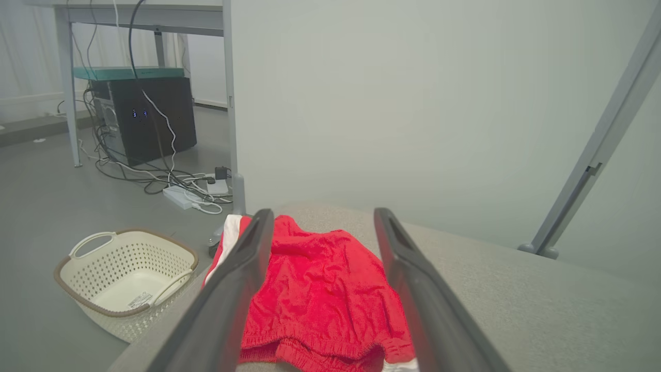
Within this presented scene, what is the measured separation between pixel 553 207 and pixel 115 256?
4.026 feet

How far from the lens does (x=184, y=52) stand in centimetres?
319.8

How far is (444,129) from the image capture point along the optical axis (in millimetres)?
661

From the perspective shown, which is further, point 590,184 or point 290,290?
point 590,184

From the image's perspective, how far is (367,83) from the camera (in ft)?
2.198

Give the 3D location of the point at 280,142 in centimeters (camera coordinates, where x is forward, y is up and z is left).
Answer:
(81.6, 17.7, 16.0)

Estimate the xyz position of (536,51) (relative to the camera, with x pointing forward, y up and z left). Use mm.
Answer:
(540, 324, -459)

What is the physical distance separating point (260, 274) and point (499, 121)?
725mm

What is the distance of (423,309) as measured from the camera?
6.4cm

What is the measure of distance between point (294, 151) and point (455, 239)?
0.538 meters

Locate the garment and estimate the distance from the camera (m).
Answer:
[319,295], 0.305 m

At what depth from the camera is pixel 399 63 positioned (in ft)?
2.063

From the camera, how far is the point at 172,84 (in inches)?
61.45

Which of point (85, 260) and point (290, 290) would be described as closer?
point (290, 290)

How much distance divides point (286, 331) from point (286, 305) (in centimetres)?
3.3

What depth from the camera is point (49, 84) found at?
1781 mm

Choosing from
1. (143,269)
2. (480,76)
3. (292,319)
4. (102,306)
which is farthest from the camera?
(143,269)

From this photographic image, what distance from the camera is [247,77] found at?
0.754 m
